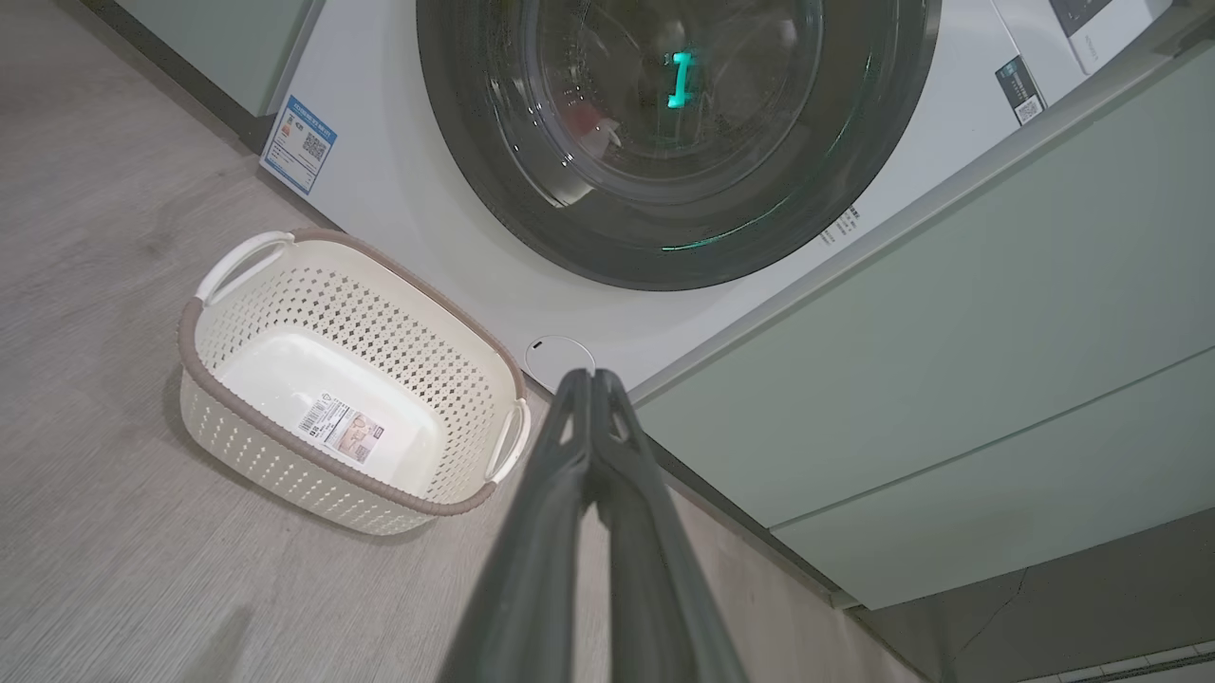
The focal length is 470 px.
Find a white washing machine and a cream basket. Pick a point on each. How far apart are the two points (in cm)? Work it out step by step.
White washing machine: at (626, 164), depth ≈ 55.9 cm
Cream basket: at (352, 387), depth ≈ 56.6 cm
Gap across the image ≈ 42.8 cm
Depth gap = 56.6 − 55.9 = 0.7 cm
Total distance = √(gap across the image² + depth gap²) = √(42.8² + 0.7²) = 42.8 cm
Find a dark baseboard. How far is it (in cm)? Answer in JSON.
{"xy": [251, 126], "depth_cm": 62.6}
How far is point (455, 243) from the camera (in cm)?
64.8
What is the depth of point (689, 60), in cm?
49.0
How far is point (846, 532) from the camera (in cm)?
91.1
